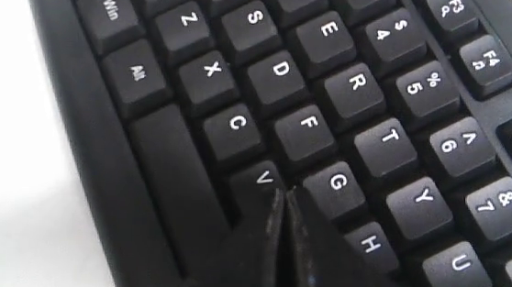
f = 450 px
Question: aim check on the keyboard at x=349, y=59, tolerance 2cm
Yes or no?
Answer: No

Question: How much reach is still needed along the approach axis to get level with the keyboard at x=349, y=59? Roughly is fine.
Answer: 4cm ahead.

